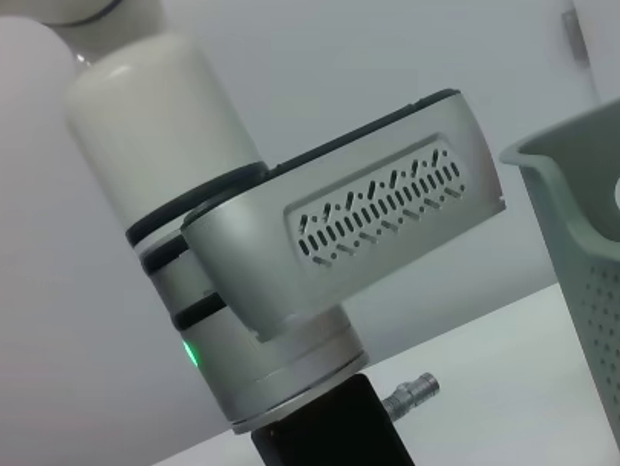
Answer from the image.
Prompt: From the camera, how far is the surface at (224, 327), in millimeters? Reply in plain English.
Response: The surface at (224, 327) has a depth from the camera of 338 mm.

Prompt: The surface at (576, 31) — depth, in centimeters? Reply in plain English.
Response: The distance between the lens and the surface at (576, 31) is 81.8 cm.

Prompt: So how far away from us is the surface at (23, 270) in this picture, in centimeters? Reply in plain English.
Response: Measured from the camera, the surface at (23, 270) is 80.4 cm away.

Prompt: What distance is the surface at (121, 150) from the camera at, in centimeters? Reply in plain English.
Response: Along the camera's viewing axis, the surface at (121, 150) is 35.4 cm out.

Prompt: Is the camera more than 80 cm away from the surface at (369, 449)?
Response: no

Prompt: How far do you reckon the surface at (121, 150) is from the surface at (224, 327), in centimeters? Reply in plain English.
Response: As the crow flies, the surface at (121, 150) to the surface at (224, 327) is 7.7 cm.

